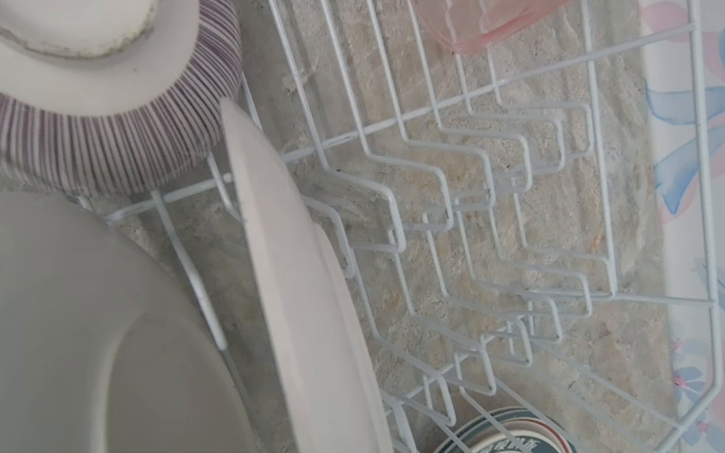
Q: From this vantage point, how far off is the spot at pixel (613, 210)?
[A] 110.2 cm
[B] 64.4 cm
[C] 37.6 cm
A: [C] 37.6 cm
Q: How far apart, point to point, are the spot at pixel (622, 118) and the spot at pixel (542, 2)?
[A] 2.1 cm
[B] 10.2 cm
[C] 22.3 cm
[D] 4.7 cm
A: [C] 22.3 cm
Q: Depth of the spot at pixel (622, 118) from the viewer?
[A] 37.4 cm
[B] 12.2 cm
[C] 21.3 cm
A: [A] 37.4 cm
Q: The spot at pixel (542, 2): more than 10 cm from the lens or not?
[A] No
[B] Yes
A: [B] Yes
